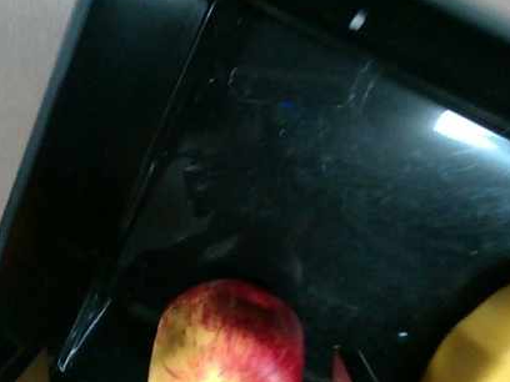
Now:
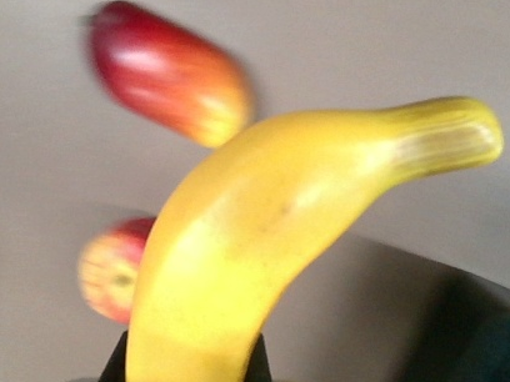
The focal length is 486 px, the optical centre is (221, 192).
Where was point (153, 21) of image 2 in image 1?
out of view
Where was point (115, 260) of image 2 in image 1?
out of view
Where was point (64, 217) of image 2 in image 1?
out of view
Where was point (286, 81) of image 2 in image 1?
out of view
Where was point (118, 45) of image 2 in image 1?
out of view
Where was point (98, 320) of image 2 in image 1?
out of view
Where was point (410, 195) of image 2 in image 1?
out of view
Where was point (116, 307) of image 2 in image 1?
out of view
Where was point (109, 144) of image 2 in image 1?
out of view
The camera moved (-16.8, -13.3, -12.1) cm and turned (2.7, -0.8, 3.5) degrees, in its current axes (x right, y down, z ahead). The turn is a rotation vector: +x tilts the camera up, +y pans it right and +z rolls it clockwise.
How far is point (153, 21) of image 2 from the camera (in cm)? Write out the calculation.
In image 1: out of view, so can't triangulate
Depth by eye ~ 29.5 cm
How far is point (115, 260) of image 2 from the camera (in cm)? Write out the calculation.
In image 1: out of view, so can't triangulate
Depth by eye ~ 31.3 cm
